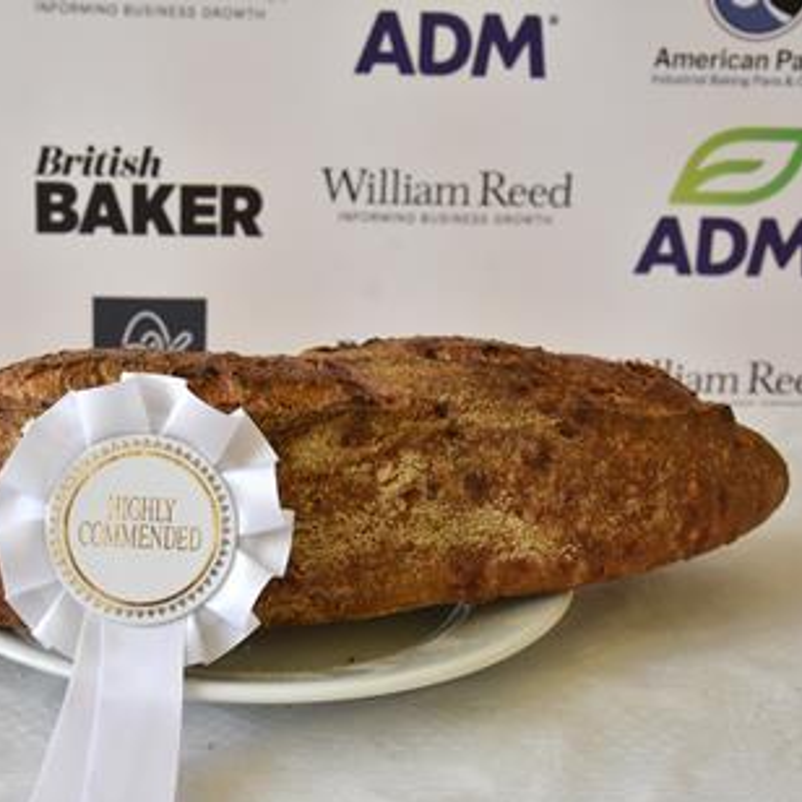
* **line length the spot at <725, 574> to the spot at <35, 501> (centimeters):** 28.8
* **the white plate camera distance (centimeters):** 75.5
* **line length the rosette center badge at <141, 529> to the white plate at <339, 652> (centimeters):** 9.3
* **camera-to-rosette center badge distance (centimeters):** 71.2
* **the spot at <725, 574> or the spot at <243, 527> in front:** spot at <243, 527>
